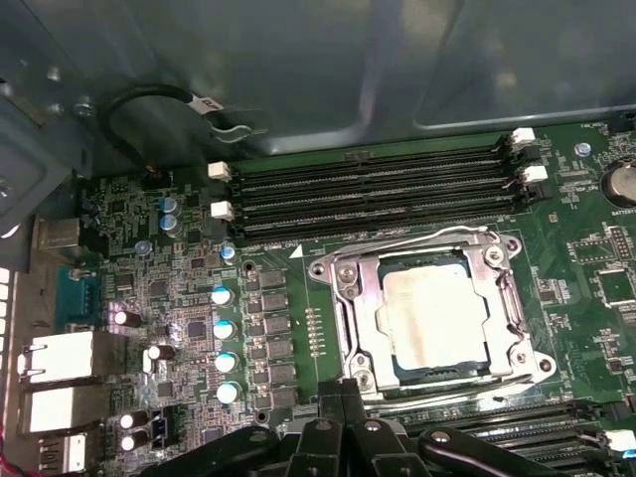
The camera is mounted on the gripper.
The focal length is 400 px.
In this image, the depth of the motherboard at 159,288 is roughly 7in.
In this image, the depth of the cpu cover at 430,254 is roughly 7in.
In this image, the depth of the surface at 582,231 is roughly 8in.
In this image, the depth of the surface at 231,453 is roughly 4in.
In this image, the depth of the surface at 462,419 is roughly 7in.
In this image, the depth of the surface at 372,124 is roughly 8in.
